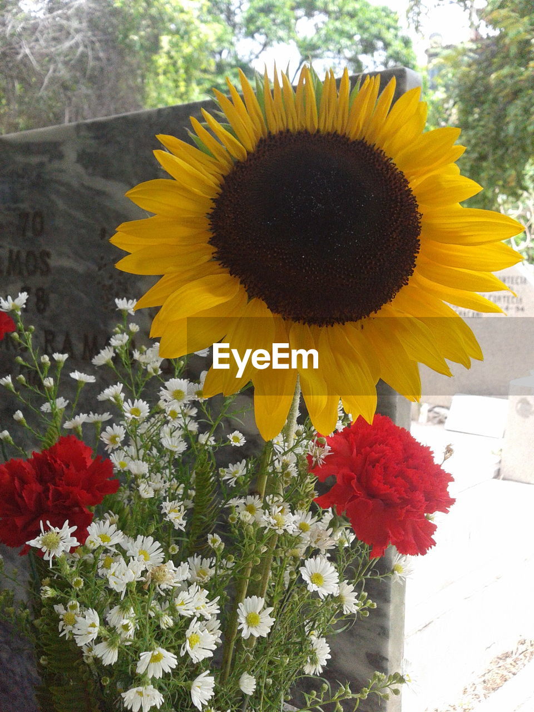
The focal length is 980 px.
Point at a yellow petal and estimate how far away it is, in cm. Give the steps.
Position in the image: (468, 226)
Edge pixels: (421, 223), (524, 228)
Apparent span = sqrt((524 - 421)^2 + (228 - 223)^2) = 103 px
Actual span ≈ 4.3 cm
Distance = focal length * actual span / apparent span = 980 * 4.3 / 103 = 40.9 cm
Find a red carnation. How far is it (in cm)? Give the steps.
Position in the image: (385, 485)
Edge pixels: (344, 429), (429, 546)
Apparent span = sqrt((429 - 344)^2 + (546 - 429)^2) = 145 px
Actual span ≈ 6.9 cm
Distance = focal length * actual span / apparent span = 980 * 6.9 / 145 = 46.6 cm
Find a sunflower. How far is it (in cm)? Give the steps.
Position in the image: (316, 243)
Edge pixels: (128, 195), (504, 286)
Apparent span = sqrt((504 - 128)^2 + (286 - 195)^2) = 387 px
Actual span ≈ 16.3 cm
Distance = focal length * actual span / apparent span = 980 * 16.3 / 387 = 41.3 cm
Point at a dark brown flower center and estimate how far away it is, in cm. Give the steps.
Position in the image: (317, 226)
Edge pixels: (218, 195), (415, 259)
Apparent span = sqrt((415 - 218)^2 + (259 - 195)^2) = 207 px
Actual span ≈ 8.6 cm
Distance = focal length * actual span / apparent span = 980 * 8.6 / 207 = 40.7 cm
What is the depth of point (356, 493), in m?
0.47
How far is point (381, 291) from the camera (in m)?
0.41
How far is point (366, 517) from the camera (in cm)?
46.4
